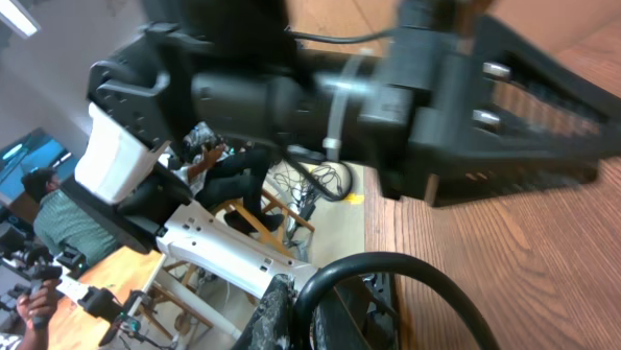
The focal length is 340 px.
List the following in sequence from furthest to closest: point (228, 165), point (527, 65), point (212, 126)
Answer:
point (228, 165), point (212, 126), point (527, 65)

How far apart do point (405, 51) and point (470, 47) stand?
2.7 cm

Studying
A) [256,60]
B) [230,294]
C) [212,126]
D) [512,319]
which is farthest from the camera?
[230,294]

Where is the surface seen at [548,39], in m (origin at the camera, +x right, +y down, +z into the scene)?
(0.523, -0.298, 0.731)

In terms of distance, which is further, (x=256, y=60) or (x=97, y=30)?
(x=97, y=30)

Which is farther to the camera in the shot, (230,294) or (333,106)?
(230,294)

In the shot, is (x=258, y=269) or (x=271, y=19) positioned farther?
(x=258, y=269)

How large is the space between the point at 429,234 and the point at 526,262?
0.546 ft

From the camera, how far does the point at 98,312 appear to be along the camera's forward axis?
1152mm

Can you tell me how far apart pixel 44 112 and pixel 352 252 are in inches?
144.32

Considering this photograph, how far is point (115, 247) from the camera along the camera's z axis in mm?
2045

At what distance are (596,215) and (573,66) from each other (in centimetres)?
39.6

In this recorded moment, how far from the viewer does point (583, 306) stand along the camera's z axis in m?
0.370

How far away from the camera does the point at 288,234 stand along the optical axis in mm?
2558

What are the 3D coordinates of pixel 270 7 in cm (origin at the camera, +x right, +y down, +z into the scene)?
(-1.8, -7.5, 15.0)

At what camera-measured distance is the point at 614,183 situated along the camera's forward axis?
0.446 meters

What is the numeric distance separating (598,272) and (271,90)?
0.437m

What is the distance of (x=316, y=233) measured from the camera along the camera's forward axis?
243.9cm

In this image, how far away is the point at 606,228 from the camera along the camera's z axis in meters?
0.413

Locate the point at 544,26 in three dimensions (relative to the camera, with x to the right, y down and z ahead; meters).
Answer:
(0.506, -0.321, 0.720)

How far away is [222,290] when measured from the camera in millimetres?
2530

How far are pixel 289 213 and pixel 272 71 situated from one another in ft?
7.695

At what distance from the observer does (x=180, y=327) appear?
247.1cm
